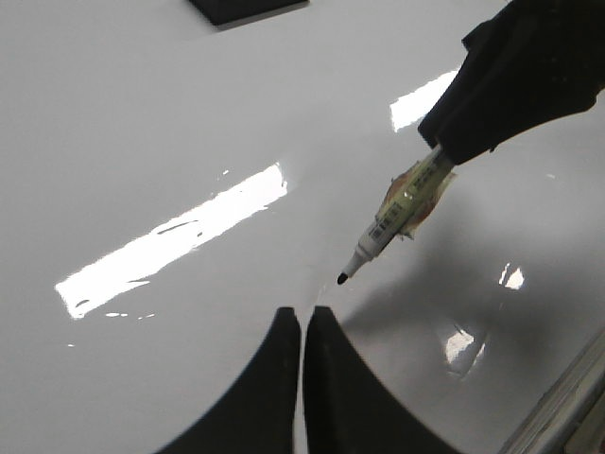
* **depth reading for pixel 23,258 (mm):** 264
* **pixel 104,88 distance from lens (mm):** 348
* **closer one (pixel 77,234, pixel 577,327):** pixel 77,234
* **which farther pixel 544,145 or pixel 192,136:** pixel 544,145
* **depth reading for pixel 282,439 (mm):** 63
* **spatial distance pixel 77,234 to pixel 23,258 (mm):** 30
